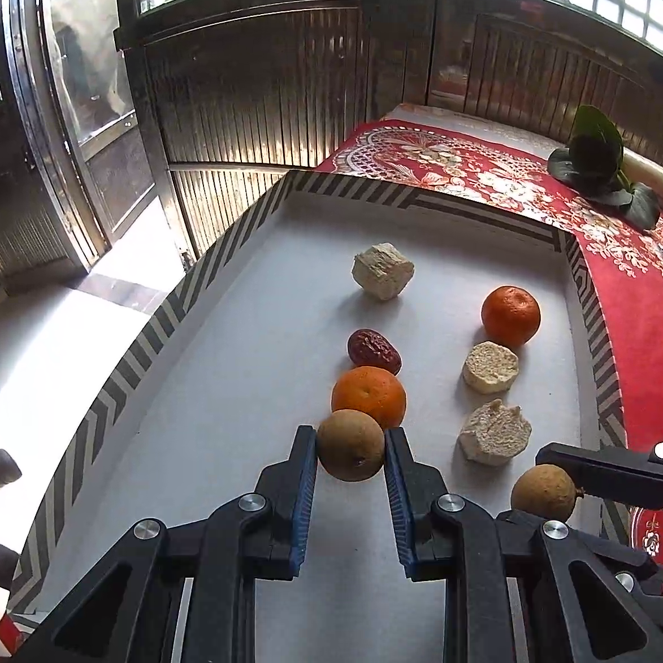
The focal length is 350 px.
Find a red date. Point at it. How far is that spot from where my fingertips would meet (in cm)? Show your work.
Where the fingertips would meet: at (348, 446), depth ~ 13.1 cm
Red date: at (373, 350), depth ~ 16.1 cm
Ahead = object depth - fingertip depth = 16.1 - 13.1 = 3.0 cm
Right of the fingertips ~ 1.2 cm
Down from the fingertips ~ -3.7 cm
Straight-line distance = sqrt(ahead**2 + right**2 + down**2) = sqrt(3.0**2 + 1.2**2 + (-3.7)**2) = 4.9 cm
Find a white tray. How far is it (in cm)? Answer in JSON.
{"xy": [251, 303], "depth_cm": 19.9}
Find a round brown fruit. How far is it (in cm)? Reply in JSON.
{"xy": [351, 446], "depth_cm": 10.8}
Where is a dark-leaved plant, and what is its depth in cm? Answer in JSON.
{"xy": [599, 156], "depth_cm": 29.6}
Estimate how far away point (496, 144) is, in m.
0.400
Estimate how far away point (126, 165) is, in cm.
148.9
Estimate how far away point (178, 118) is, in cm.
71.1
